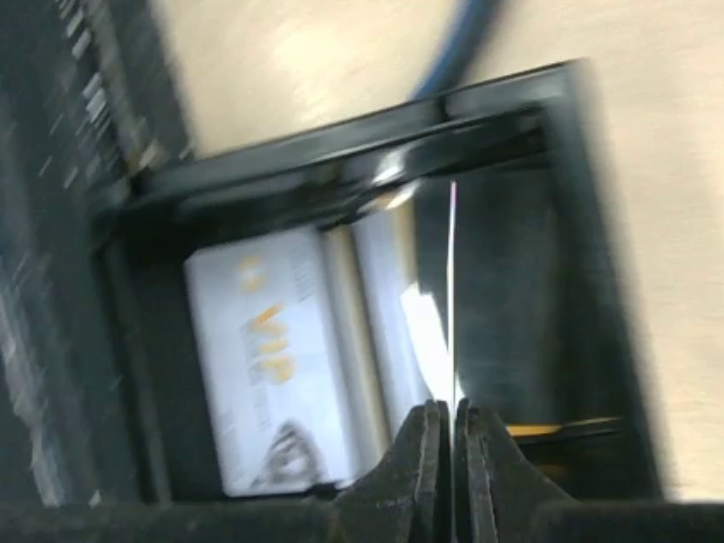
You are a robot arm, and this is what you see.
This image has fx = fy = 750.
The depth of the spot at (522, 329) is 248 millimeters.
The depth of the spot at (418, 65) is 262 millimeters.
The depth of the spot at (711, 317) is 233 millimeters.
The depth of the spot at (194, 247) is 284 millimeters.
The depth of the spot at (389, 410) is 259 millimeters.
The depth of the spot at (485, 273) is 251 millimeters.
